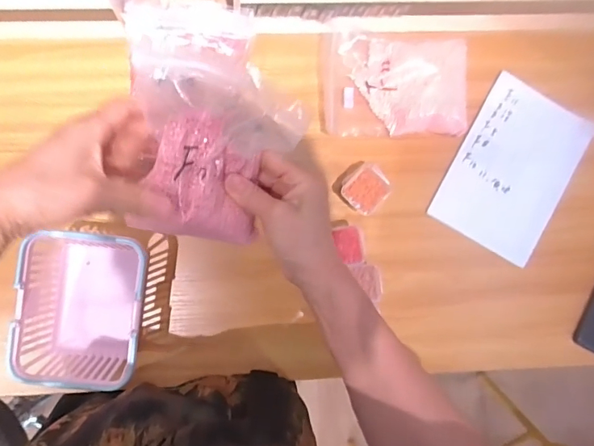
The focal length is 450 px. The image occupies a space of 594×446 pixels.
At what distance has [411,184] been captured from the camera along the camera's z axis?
58.4 centimetres

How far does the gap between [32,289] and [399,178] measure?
1.454 ft

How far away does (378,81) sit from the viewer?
1.845ft

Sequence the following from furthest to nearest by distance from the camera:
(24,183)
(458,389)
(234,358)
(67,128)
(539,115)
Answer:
(458,389)
(539,115)
(234,358)
(67,128)
(24,183)

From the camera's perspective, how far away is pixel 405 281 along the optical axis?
23.28 inches

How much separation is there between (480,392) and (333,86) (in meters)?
1.16

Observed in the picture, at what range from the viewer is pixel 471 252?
1.905 ft

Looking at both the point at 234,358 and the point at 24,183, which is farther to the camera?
the point at 234,358

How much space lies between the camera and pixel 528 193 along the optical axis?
597 millimetres

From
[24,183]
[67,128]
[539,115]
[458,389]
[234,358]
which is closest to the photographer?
[24,183]

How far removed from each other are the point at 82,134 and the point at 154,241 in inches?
9.72

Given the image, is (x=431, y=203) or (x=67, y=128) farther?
(x=431, y=203)

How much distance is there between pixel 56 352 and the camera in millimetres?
509

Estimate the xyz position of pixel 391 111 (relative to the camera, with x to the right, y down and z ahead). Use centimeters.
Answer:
(11.6, -13.7, 56.8)

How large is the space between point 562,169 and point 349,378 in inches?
16.58

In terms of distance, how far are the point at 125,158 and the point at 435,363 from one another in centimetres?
44.4

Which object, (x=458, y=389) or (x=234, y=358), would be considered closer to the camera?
(x=234, y=358)

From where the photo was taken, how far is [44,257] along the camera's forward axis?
465 millimetres

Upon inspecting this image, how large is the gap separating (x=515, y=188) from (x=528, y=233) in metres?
0.06

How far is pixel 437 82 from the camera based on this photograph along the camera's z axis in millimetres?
558

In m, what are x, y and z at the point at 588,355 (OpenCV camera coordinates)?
(0.375, 0.172, 0.612)

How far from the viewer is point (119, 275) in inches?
21.17

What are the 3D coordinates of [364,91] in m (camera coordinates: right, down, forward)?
(0.083, -0.164, 0.573)
